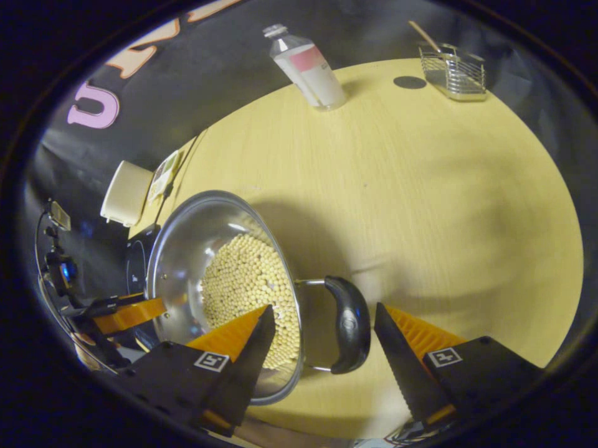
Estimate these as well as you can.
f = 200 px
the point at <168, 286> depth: 25.4 centimetres
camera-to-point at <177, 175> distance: 46.1 centimetres
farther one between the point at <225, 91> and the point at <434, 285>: The point at <225, 91>
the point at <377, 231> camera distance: 17.7 centimetres
